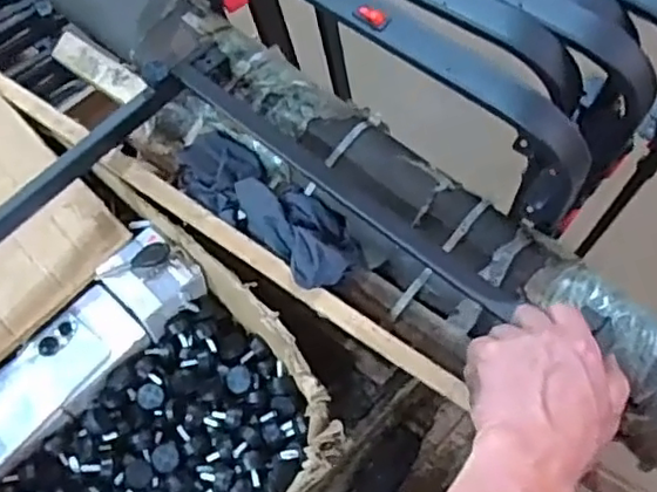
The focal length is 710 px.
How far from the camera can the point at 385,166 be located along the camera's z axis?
28.20 inches

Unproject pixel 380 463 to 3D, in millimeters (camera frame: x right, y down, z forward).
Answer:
(55, 233, 781)

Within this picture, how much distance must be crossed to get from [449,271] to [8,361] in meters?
0.463

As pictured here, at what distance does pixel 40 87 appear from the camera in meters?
1.482

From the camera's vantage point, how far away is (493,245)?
68.1 cm

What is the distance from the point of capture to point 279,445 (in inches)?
28.05

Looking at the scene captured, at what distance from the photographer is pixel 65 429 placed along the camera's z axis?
72.3 centimetres

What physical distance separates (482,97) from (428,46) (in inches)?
2.52

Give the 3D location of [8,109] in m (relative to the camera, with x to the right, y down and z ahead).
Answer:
(-0.357, -0.153, 0.762)

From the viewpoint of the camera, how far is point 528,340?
1.696 feet

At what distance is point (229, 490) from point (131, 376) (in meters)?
0.155

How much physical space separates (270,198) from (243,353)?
172 millimetres

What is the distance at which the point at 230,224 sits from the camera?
695 millimetres

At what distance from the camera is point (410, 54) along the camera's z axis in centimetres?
56.3

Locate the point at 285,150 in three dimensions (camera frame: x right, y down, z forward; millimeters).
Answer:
(-42, -94, 689)

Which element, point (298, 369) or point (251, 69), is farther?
point (251, 69)

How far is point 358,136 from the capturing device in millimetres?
736

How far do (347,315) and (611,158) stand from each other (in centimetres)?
29.6

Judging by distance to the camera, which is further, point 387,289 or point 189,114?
point 189,114

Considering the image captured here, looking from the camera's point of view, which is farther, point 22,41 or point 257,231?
point 22,41

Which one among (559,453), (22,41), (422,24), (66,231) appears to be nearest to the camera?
(559,453)

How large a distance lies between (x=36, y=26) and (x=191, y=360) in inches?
42.06

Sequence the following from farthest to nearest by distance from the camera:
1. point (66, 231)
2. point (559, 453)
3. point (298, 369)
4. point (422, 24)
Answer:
point (66, 231) → point (298, 369) → point (422, 24) → point (559, 453)
